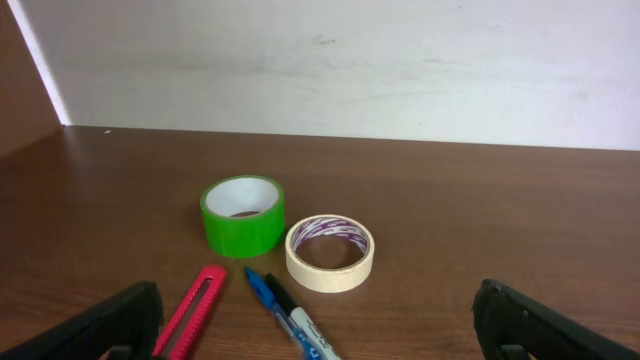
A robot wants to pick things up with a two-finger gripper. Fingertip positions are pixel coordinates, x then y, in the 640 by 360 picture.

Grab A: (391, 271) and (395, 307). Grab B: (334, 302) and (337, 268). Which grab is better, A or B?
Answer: B

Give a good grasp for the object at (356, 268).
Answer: [[273, 261], [310, 255]]

